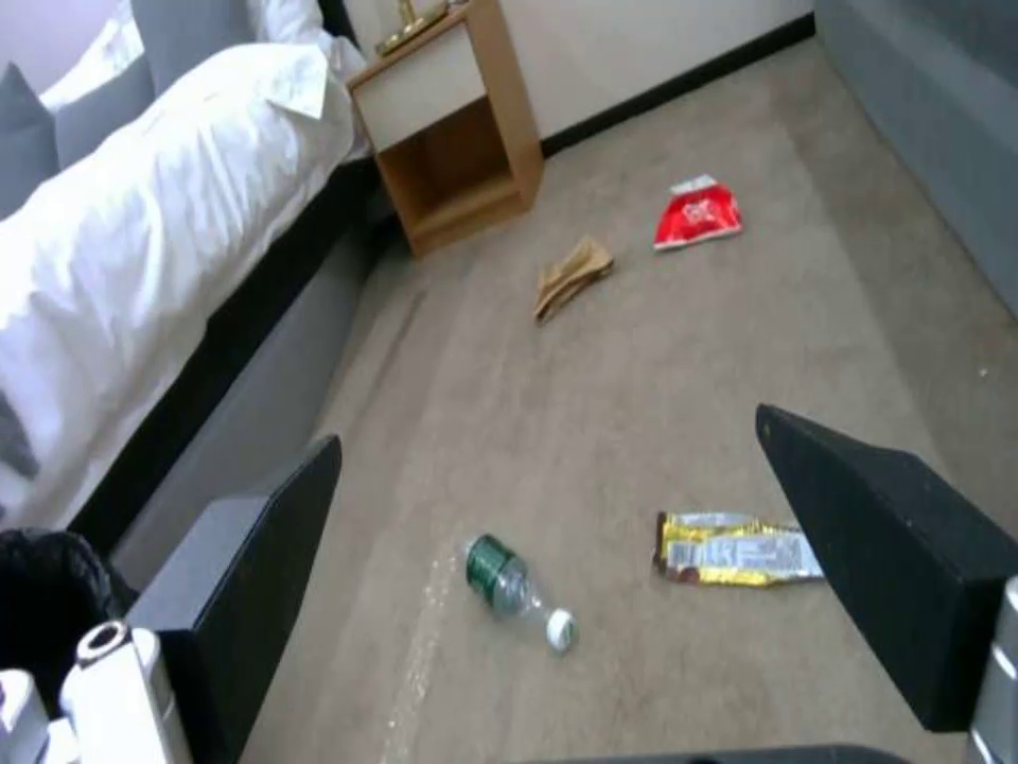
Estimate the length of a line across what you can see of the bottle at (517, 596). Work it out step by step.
Actual size ≈ 5.8 cm
Opposite edges: (497, 616), (533, 583)
Size in the image = √((533 - 497)² + (616 - 583)²) = 49 px
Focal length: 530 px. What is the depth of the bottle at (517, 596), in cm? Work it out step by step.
Depth = focal length · actual size / size in the image = 530 · 5.8 / 49 = 62.7 cm
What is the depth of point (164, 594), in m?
0.079
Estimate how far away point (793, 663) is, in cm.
48.5
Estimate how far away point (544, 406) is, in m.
0.903
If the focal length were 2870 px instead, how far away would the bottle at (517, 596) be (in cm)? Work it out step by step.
Depth = focal length · actual size / size in the image = 2870 · 5.8 / 49 = 339.7 cm
